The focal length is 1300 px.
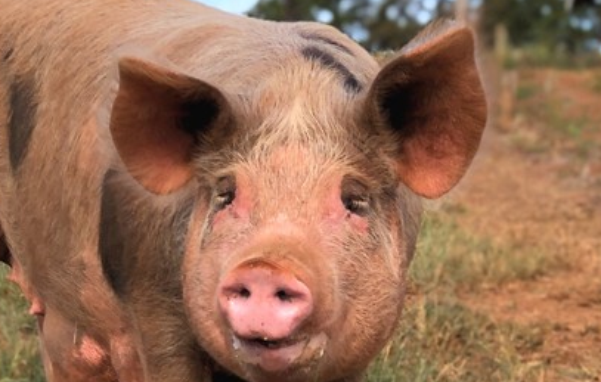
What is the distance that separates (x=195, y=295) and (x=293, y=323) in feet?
1.15

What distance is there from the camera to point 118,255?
295cm

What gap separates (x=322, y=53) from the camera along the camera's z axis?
2842mm

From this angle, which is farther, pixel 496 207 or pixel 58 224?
pixel 496 207

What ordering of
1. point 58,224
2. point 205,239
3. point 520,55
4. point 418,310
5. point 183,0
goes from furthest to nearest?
point 520,55 → point 418,310 → point 183,0 → point 58,224 → point 205,239

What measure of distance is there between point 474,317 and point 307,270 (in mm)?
3464

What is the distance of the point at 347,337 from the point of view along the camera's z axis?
2.46 m

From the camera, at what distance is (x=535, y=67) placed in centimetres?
2508

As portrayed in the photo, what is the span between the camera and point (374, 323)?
251cm

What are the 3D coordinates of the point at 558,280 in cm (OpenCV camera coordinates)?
(134, 47, 670)

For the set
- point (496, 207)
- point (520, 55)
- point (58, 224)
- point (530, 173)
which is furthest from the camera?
point (520, 55)

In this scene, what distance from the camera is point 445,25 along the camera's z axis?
8.95 ft

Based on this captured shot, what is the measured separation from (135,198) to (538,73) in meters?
20.9

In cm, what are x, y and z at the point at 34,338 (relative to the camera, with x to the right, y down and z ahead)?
(-110, 61, 536)

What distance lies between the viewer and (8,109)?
12.3ft

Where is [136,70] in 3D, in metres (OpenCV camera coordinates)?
(-0.31, -0.23, 2.47)

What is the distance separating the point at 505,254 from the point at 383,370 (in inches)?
111

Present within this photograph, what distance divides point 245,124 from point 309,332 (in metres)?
0.48

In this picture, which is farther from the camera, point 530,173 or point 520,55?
point 520,55

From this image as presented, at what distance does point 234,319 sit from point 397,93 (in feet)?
1.99

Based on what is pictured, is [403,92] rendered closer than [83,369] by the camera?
Yes

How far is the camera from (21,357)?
16.7 feet

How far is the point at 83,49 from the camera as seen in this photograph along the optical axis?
135 inches
